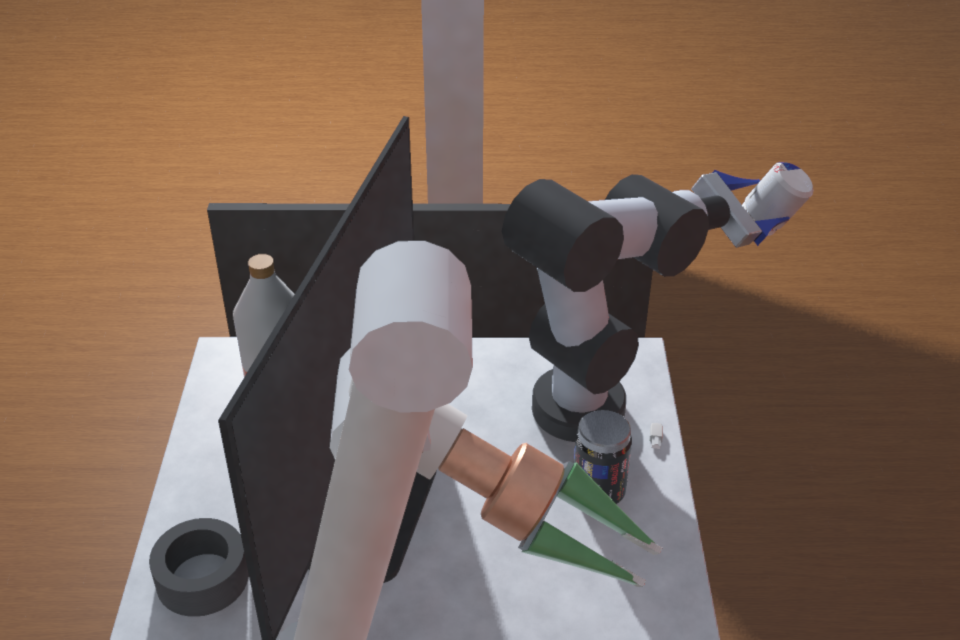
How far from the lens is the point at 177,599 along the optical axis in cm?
135.1

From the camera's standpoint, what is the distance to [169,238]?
3271mm

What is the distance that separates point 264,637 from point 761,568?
55.67 inches

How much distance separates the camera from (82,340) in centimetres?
292.2

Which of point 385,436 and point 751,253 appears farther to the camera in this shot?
point 751,253

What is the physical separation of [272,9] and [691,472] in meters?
2.771

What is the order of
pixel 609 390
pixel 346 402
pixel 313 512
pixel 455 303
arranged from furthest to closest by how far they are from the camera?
pixel 609 390 → pixel 313 512 → pixel 346 402 → pixel 455 303

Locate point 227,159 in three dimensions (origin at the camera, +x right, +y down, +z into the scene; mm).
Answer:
(-797, -507, 3604)

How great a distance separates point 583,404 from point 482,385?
0.176 m

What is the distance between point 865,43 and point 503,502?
12.231ft

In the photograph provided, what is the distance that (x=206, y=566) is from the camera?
1.427 meters

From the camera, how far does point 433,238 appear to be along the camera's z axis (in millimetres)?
1899

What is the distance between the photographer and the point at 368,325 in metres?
0.807

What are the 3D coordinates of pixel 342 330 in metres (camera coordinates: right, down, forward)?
(-0.157, 0.012, 1.305)

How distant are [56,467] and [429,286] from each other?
6.598ft

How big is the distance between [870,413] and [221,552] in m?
1.801

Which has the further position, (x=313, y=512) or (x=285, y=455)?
(x=313, y=512)

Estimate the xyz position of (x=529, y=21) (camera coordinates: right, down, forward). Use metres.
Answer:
(0.190, -1.148, 4.387)

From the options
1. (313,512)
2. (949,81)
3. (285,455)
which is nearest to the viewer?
(285,455)

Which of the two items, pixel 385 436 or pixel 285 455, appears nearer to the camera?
pixel 385 436

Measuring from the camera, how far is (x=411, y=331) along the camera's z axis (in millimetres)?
800

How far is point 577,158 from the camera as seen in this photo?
3.613 metres

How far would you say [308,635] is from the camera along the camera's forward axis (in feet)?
3.489
